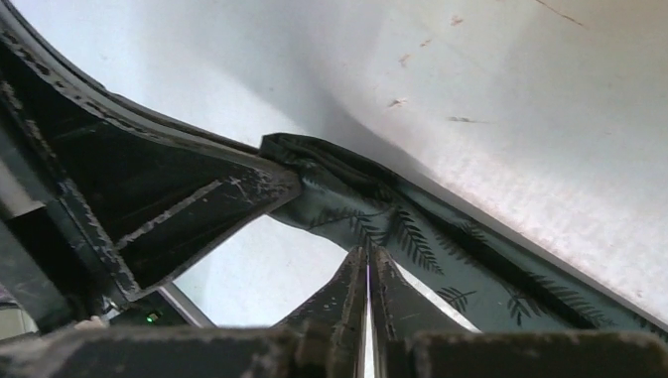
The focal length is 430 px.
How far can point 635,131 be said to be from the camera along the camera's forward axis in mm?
136

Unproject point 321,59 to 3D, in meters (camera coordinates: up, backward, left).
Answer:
(0.061, -0.205, 0.006)

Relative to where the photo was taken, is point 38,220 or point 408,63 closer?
point 38,220

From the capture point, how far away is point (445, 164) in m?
0.18

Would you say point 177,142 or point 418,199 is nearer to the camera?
point 177,142

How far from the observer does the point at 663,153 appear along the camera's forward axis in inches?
5.22

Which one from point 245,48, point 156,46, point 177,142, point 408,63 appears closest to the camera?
point 177,142

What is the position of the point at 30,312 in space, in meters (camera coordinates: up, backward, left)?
(-0.037, -0.133, 0.090)

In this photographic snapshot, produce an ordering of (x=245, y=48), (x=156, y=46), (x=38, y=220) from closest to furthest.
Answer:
(x=38, y=220), (x=245, y=48), (x=156, y=46)

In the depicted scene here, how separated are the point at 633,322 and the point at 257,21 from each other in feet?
0.71

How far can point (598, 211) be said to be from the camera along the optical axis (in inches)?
5.93

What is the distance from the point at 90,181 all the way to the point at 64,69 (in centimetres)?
3.5

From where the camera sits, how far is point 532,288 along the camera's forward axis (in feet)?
0.56

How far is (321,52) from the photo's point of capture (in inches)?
8.02

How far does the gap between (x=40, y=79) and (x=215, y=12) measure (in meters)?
0.13

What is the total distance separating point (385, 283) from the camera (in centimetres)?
10.5

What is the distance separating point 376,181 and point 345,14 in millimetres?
75

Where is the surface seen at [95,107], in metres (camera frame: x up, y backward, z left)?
(0.024, -0.135, 0.071)

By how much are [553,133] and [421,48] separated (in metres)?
0.06

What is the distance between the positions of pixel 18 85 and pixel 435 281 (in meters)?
0.17

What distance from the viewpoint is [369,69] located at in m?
0.19

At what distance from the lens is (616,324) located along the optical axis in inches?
6.09

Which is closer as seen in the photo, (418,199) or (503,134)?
(503,134)
